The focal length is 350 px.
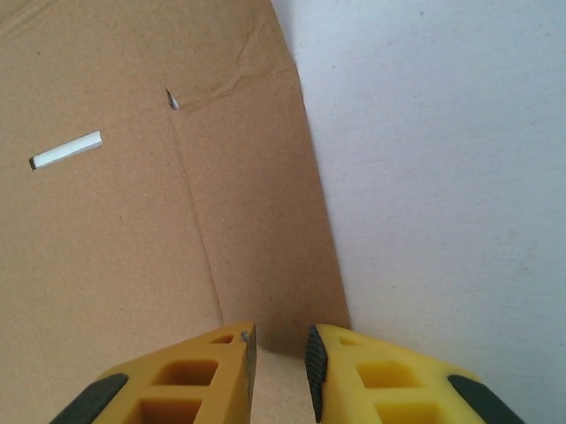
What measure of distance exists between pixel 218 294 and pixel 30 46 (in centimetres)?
10.6

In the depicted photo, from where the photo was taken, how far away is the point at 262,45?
0.271 feet

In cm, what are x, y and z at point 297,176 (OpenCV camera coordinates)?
(0.3, -0.9, 8.4)

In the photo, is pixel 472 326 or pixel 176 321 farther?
pixel 176 321

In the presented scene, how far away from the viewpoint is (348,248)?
0.08 metres

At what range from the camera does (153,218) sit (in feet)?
0.35

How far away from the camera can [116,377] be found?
6.4cm

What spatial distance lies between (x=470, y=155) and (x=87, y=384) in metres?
0.16

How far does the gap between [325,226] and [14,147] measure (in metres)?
0.12

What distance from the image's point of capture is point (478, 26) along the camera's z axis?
66 mm

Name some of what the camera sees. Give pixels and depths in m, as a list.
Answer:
- paper box (133, 238): 0.111 m

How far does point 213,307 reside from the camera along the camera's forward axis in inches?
4.03

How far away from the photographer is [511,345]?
0.07 meters

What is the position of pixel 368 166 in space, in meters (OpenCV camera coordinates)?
(0.019, -0.010, 0.079)

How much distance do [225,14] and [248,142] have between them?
0.104ft

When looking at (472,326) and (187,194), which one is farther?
(187,194)

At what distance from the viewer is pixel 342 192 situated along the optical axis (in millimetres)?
83

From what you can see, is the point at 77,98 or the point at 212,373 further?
the point at 77,98
